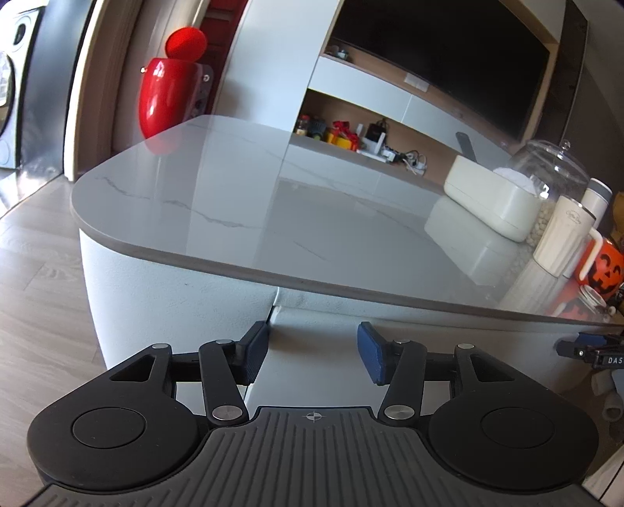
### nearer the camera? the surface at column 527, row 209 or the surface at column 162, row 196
surface at column 162, row 196

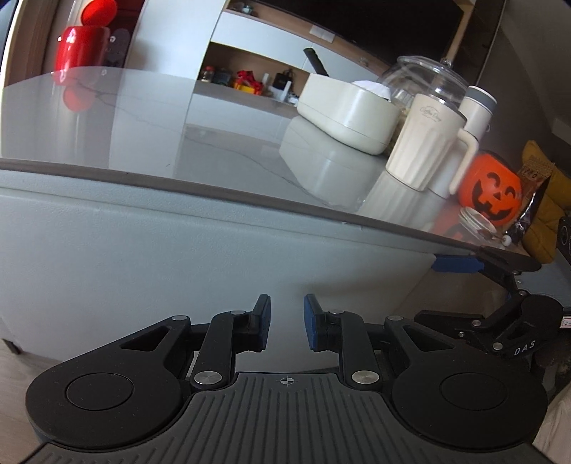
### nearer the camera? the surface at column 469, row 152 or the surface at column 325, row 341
surface at column 325, row 341

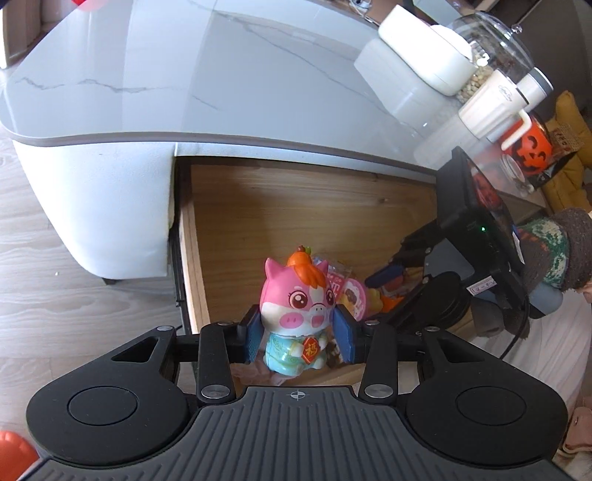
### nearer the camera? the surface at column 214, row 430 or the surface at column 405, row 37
surface at column 214, row 430

